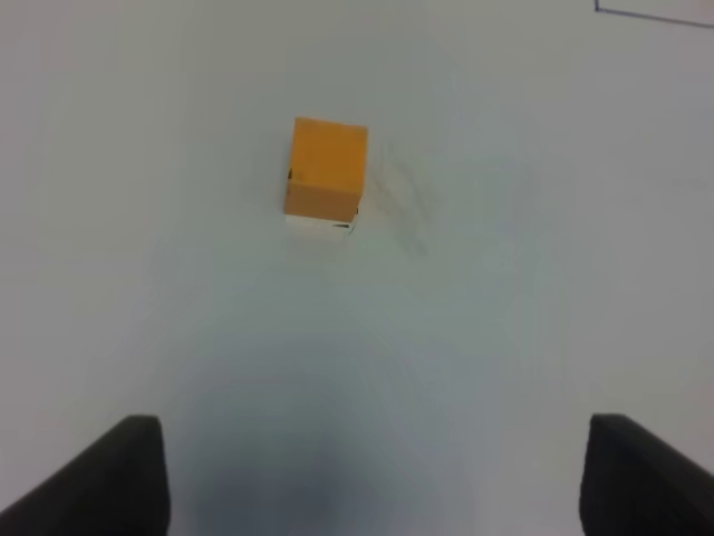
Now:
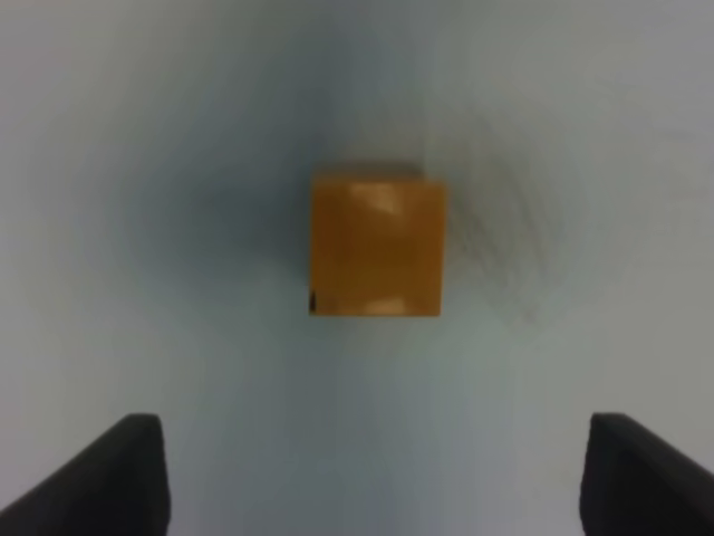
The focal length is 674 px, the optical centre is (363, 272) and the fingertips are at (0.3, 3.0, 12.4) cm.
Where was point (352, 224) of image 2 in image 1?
[316, 139]
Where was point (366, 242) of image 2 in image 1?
[323, 148]
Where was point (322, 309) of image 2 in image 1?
[296, 177]
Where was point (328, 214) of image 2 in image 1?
[302, 132]
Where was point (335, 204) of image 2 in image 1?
[307, 127]
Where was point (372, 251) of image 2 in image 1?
[326, 153]
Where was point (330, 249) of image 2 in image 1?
[301, 149]
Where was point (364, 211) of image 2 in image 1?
[323, 133]
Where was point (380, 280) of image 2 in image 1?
[330, 167]
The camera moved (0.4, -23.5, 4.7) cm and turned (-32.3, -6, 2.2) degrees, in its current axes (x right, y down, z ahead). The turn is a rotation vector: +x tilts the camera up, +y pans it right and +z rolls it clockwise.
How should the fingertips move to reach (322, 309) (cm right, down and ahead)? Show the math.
In image 1: (296, 177)
Lens distortion: small
Corrected for the turn = (296, 177) rotated by (32.3, 6, -2.2) degrees = (346, -296)
Parallax in y = -296 - 309 = -605 px
Pixels from centre = -296 - 272 = -568 px
Depth = (focal length * move down - pixels from centre * move ahead) / parallax = (674 * (-23.5) - (-568) * 4.7) / (-605) = (-15839 - (-2669.6)) / (-605) = -13169.4 / (-605) = 21.8 cm
Right of the camera = (x - centre x) * depth / focal length = (322 - 363) * 21.8 / 674 = -1.3 cm
Down from the camera = (y - centre y) * depth / focal length = (309 - 272) * 21.8 / 674 = 1.2 cm
Offset = (right, down, depth) - fingertips = (-1.3, 1.2, 21.8) - (0.3, 3.0, 12.4) = (-1.6, -1.8, 9.4) cm
Between the fingers? no
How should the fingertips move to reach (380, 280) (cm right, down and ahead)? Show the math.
In image 1: (330, 167)
Lens distortion: small
Corrected for the turn = (330, 167) rotated by (32.3, 6, -2.2) degrees = (389, -317)
Parallax in y = -317 - 280 = -597 px
Pixels from centre = -317 - 272 = -589 px
Depth = (focal length * move down - pixels from centre * move ahead) / parallax = (674 * (-23.5) - (-589) * 4.7) / (-597) = (-15839 - (-2768.3)) / (-597) = -13070.7 / (-597) = 21.9 cm
Right of the camera = (x - centre x) * depth / focal length = (380 - 363) * 21.9 / 674 = 0.6 cm
Down from the camera = (y - centre y) * depth / focal length = (280 - 272) * 21.9 / 674 = 0.3 cm
Offset = (right, down, depth) - fingertips = (0.6, 0.3, 21.9) - (0.3, 3.0, 12.4) = (0.3, -2.7, 9.5) cm
Between the fingers? no
